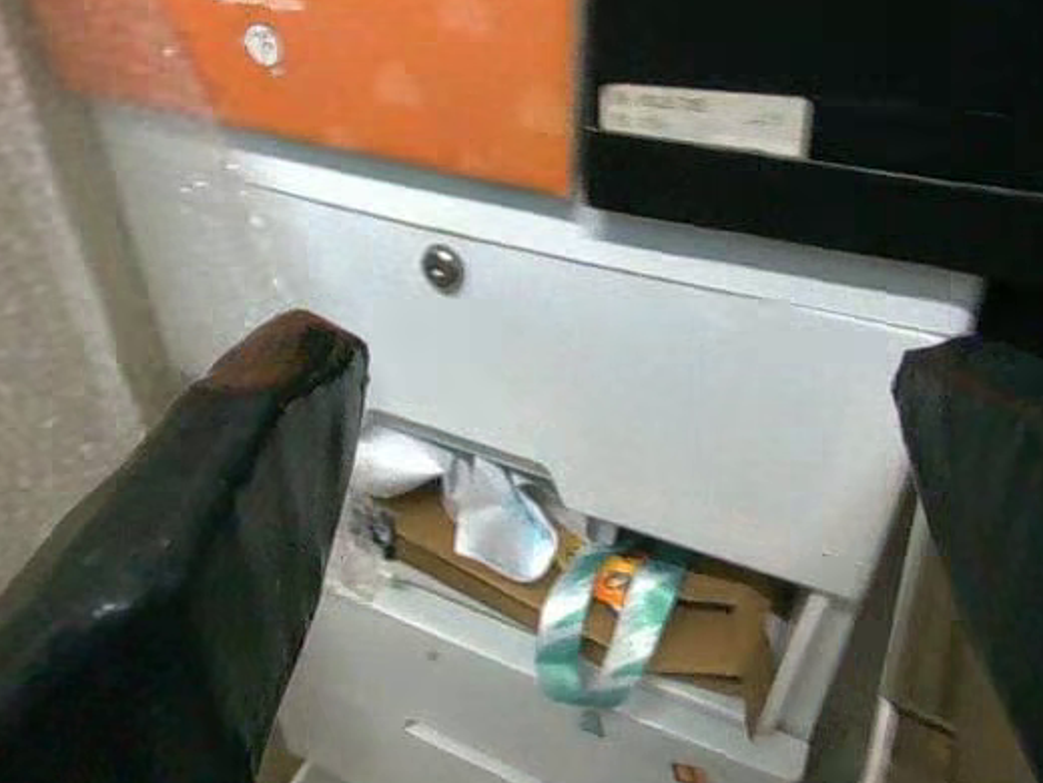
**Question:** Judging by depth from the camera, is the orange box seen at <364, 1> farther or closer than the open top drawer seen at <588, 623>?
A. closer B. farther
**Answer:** A. closer

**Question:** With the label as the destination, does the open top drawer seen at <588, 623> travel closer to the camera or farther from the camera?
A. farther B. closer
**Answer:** B. closer

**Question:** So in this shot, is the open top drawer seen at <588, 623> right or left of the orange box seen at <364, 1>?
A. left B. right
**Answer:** B. right

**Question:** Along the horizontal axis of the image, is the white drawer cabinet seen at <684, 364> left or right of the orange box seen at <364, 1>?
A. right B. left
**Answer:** A. right

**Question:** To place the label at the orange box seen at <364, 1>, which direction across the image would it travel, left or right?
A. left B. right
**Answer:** A. left

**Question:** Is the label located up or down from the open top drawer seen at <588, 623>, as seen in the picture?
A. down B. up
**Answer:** B. up

